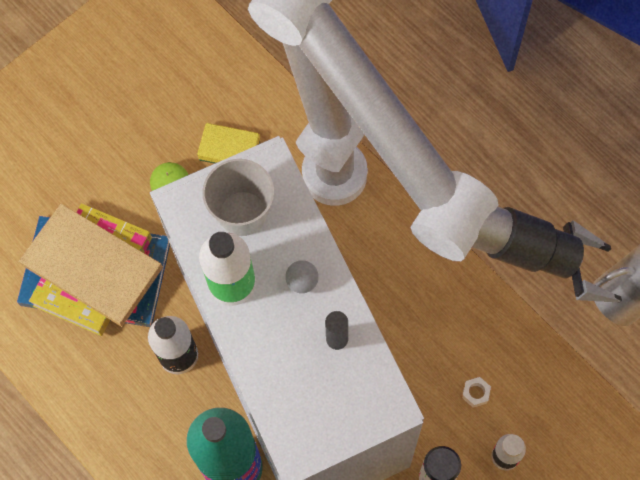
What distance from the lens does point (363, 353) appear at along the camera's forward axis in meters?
1.64

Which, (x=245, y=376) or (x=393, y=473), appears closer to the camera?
(x=245, y=376)

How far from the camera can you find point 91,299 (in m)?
1.96

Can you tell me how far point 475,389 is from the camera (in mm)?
1972

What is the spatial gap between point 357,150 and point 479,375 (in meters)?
0.41

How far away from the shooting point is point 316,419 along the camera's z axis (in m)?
1.61

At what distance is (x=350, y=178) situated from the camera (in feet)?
6.74

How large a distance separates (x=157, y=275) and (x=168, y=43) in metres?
0.43

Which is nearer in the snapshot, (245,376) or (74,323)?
(245,376)

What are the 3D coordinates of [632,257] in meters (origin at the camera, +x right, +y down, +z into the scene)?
(0.426, 0.024, 1.752)

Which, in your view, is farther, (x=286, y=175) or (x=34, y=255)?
(x=34, y=255)

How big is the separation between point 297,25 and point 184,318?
61.7 cm

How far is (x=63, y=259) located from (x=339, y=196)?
44.2 centimetres

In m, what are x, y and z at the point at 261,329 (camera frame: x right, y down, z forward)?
(-0.075, 0.115, 1.654)

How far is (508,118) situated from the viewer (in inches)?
109.72

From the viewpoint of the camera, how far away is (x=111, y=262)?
1974 mm

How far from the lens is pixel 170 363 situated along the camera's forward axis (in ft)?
6.31
